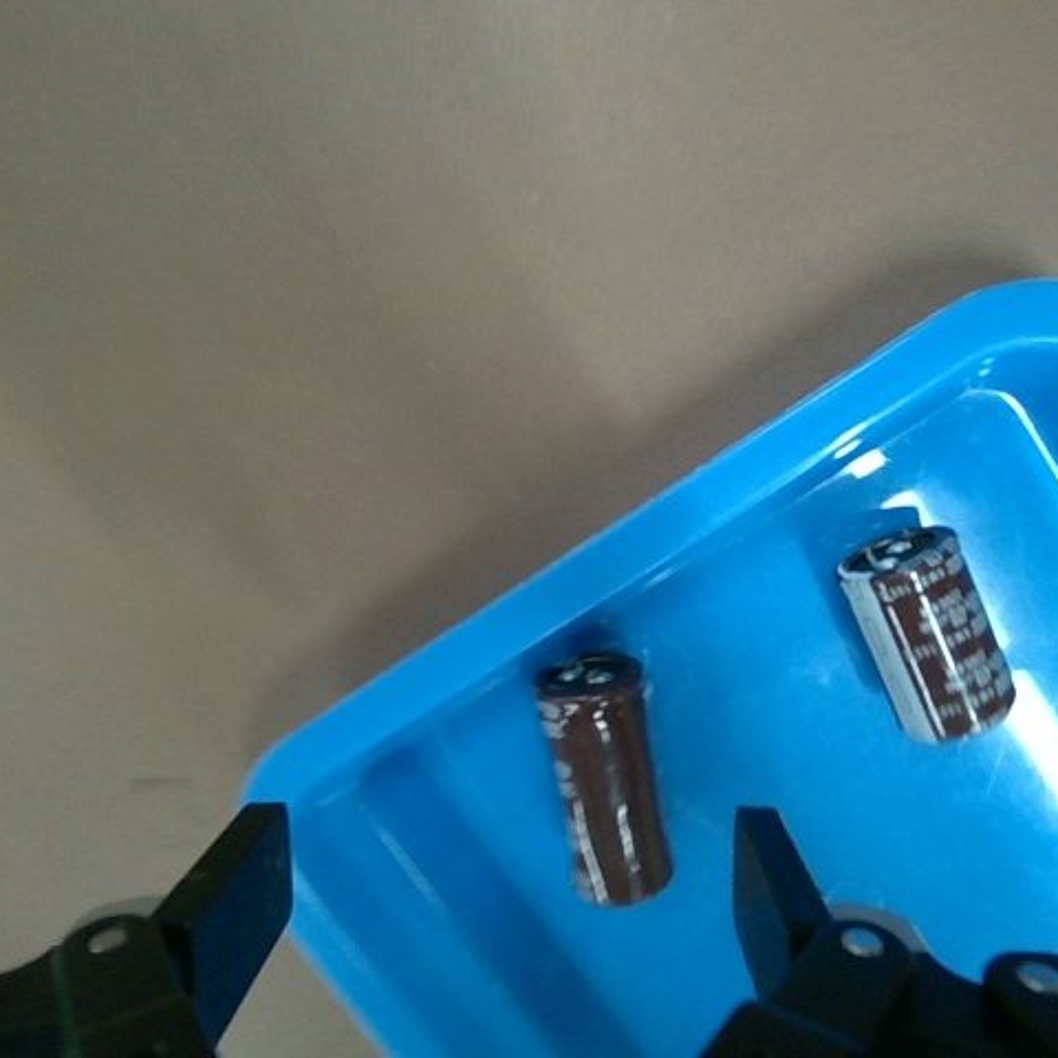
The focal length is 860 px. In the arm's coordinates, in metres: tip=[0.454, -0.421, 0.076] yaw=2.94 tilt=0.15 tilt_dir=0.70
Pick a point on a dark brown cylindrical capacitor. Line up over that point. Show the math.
Dark brown cylindrical capacitor: pixel (600, 770)
Going straight down, the gripper lands at: (544, 737)
Error right in the picture ≈ 0.015 m
Error up in the picture ≈ -0.008 m
Picture right, in the arm's axes = (cos(yaw), sin(yaw)) = (cos(2.94), sin(2.94)) = (-0.980, 0.200)
Picture up, in the arm's axes = (-sin(yaw), cos(yaw)) = (-0.200, -0.980)
Move = error right · picture right + error up · picture up = 0.015 · (-0.980, 0.200) + (-0.008) · (-0.200, -0.980) = (-0.013, 0.011) m
Target = tip + move = (0.454, -0.421) + (-0.013, 0.011) = (0.441, -0.410) m
Length of the move = √((-0.013)² + 0.011²) = 0.017 m
Lined up already (within 0.02 m)? 0.017 < 0.02, so yes
